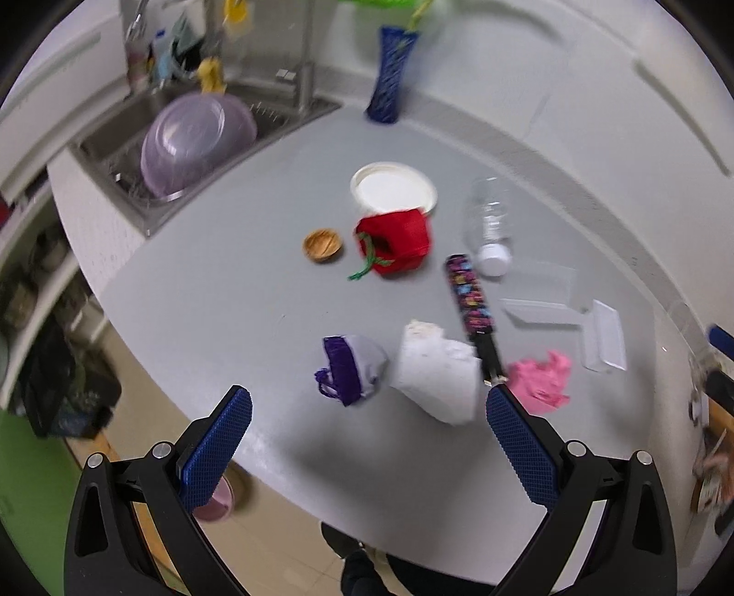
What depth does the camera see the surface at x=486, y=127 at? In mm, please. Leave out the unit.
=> 362
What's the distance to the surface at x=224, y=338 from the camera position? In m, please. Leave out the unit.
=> 0.212
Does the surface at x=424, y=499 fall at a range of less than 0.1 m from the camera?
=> no
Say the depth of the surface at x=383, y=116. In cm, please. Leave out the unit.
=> 38.1
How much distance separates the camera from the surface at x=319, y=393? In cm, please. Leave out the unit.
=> 20.8
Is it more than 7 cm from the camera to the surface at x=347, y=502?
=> yes
